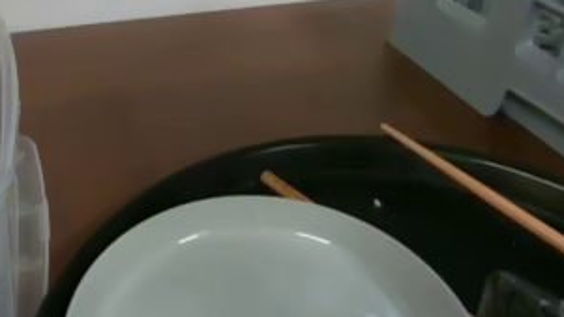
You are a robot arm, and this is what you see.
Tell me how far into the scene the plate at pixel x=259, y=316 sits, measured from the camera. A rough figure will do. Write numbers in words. thirty-two centimetres
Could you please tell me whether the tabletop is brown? Yes, it is brown.
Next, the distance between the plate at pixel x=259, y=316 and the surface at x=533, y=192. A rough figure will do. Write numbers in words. twenty centimetres
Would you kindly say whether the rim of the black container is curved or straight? The rim of the black container is curved.
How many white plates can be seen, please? One white plate.
